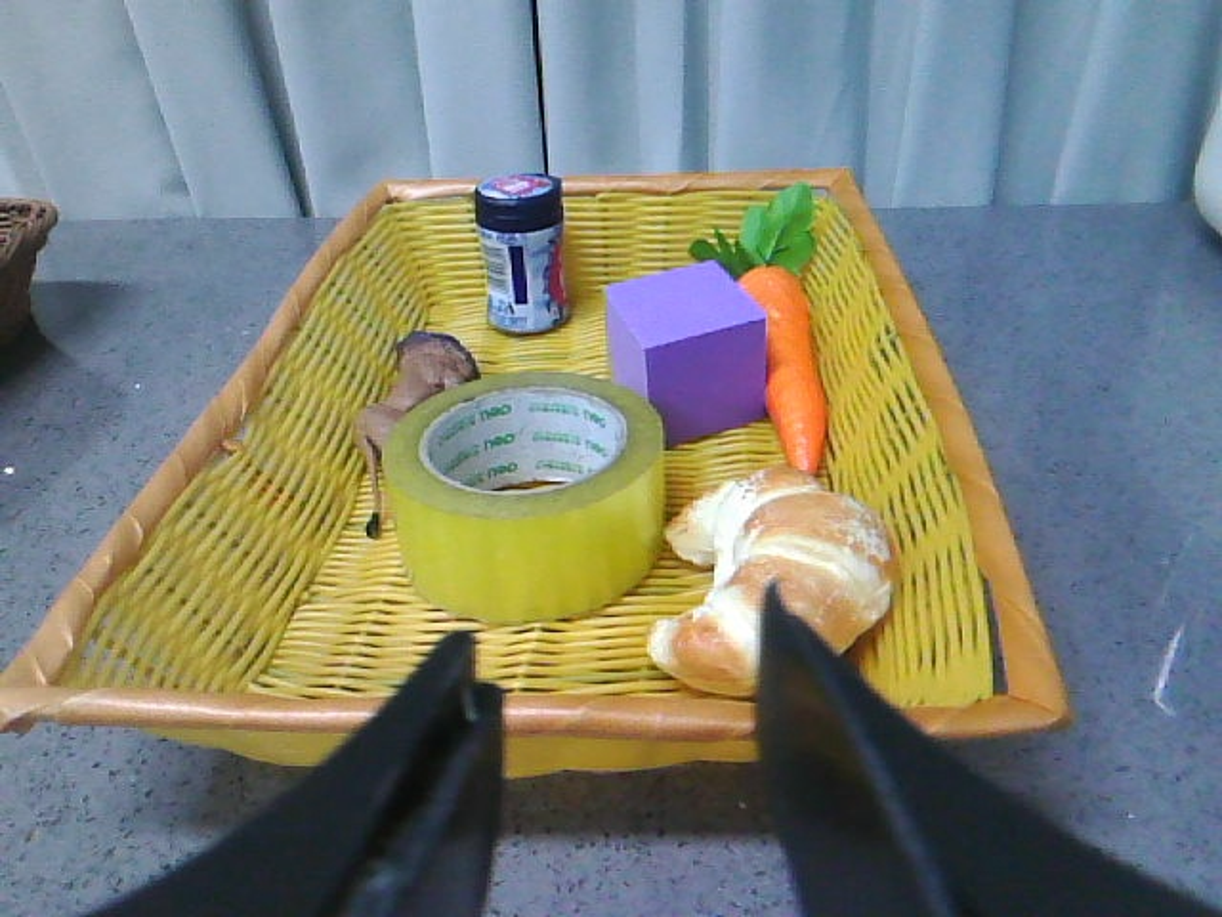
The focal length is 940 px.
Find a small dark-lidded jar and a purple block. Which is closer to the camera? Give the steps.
Small dark-lidded jar: at (520, 255), depth ≈ 50.4 cm
Purple block: at (688, 348), depth ≈ 42.0 cm
Compare the depths: 42.0 < 50.4
Closer to the camera: purple block
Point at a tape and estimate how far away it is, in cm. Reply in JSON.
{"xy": [529, 497], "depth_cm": 33.9}
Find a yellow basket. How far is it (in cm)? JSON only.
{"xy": [212, 518], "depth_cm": 35.1}
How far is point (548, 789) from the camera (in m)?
0.305
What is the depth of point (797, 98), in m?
0.681
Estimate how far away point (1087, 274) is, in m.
0.609
